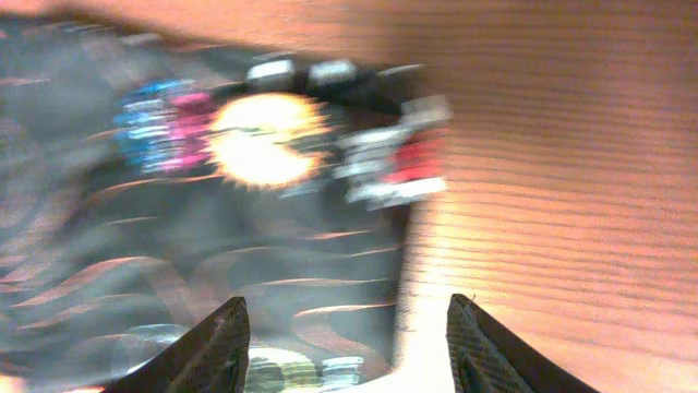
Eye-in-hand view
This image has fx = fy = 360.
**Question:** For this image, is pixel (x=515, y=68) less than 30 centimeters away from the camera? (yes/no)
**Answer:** yes

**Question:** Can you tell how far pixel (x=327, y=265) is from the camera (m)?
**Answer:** 0.166 meters

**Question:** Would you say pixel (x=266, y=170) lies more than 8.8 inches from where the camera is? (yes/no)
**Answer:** no

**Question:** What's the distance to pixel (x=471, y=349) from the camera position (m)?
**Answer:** 0.078 meters

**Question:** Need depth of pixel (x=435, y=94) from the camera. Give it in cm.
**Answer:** 15.1 centimeters

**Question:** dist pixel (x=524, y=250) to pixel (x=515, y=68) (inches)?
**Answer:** 3.2 inches

